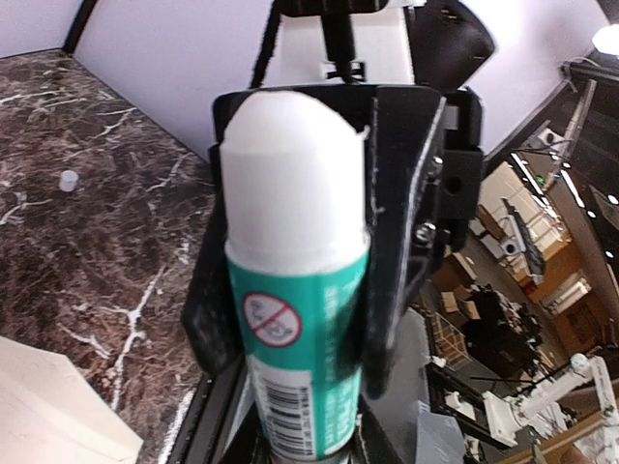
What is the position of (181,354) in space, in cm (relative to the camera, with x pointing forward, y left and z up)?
(38.1, 15.1, -15.2)

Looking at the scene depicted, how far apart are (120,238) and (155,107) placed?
45.4 cm

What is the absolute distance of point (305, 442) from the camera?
0.062 metres

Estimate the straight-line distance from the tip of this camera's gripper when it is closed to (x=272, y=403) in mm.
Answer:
40

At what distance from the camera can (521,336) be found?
290.0cm

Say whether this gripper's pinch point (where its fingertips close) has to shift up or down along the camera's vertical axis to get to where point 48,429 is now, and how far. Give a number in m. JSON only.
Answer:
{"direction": "down", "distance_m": 0.132}

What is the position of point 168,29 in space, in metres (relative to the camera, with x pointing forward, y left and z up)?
(0.631, 0.308, 0.474)

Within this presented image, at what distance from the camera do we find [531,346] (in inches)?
115.86

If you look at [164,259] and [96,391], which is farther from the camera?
[164,259]

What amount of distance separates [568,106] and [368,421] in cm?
83.3

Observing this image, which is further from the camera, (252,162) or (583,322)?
(583,322)

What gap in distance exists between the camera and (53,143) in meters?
0.433

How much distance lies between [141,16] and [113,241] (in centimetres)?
58.1

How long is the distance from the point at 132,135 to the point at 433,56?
610 mm

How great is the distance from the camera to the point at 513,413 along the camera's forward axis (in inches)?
27.85

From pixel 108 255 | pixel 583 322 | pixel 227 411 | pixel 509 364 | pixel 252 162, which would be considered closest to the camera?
pixel 252 162

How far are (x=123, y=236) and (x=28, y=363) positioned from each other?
0.773 feet

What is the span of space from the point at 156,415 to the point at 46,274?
20.9 centimetres

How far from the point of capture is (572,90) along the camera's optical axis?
52.5 centimetres

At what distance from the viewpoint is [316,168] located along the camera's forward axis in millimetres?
42

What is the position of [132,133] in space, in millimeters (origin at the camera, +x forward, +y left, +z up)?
(591, 341, 201)

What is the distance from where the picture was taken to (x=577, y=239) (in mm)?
3937

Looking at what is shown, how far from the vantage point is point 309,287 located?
48 mm

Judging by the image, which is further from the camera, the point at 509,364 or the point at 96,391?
the point at 509,364

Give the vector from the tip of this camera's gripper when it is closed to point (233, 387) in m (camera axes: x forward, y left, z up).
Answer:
(0.304, 0.091, -0.147)

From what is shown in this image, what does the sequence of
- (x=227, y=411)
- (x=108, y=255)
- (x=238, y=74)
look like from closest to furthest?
(x=227, y=411) < (x=108, y=255) < (x=238, y=74)

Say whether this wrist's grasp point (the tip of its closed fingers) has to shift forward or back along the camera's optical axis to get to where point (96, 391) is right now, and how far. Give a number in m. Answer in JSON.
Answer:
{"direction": "forward", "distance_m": 0.183}
